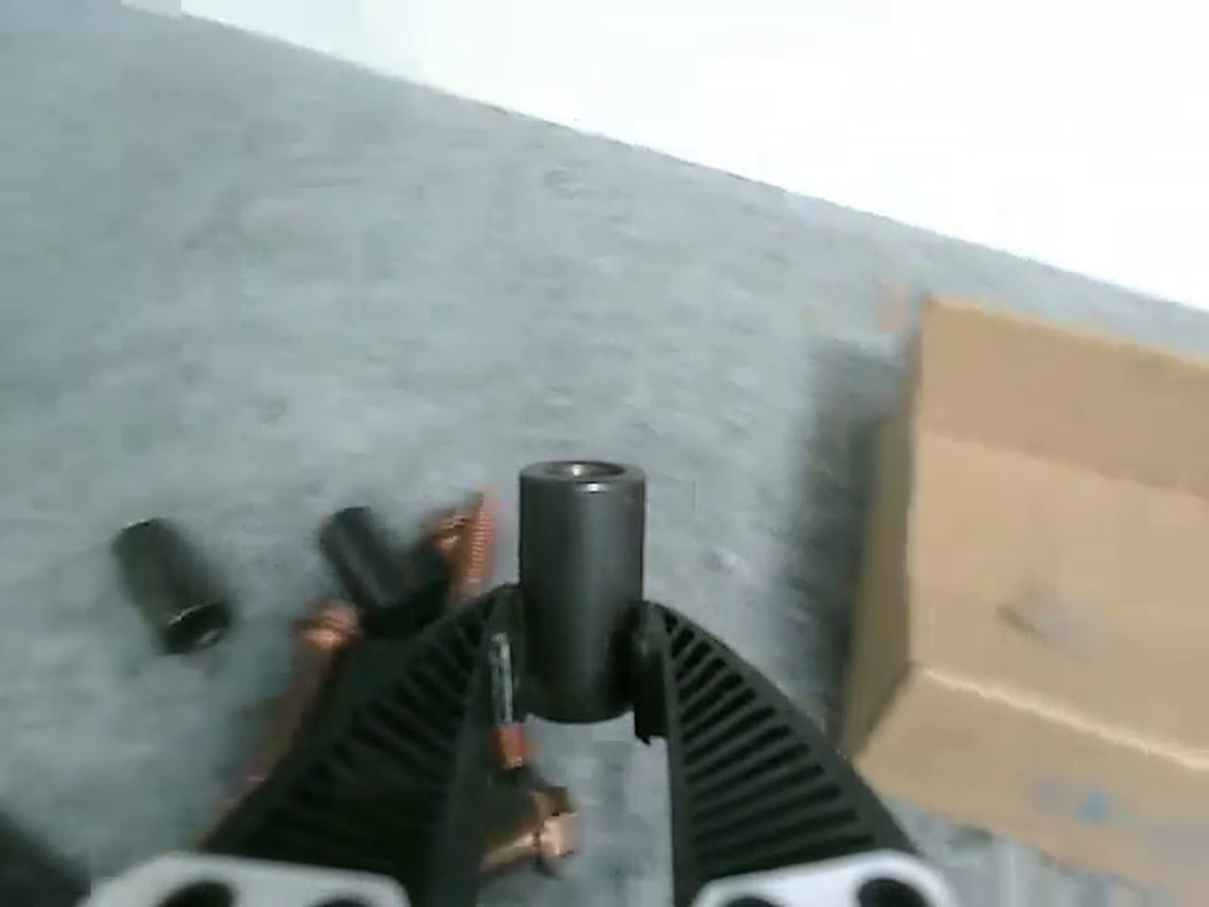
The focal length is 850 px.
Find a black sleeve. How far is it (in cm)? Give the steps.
Pixel: (578, 579)
Edges: (579, 722), (582, 462)
Size in pixels = sqrt((582 - 579)^2 + (722 - 462)^2) = 260 px
Real size ≈ 3.9 cm
Distance = focal length * real size / size in pixels = 850 * 3.9 / 260 = 12.8 cm
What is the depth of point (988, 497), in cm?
28.1
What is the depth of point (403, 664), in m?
0.105
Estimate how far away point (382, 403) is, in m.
0.284
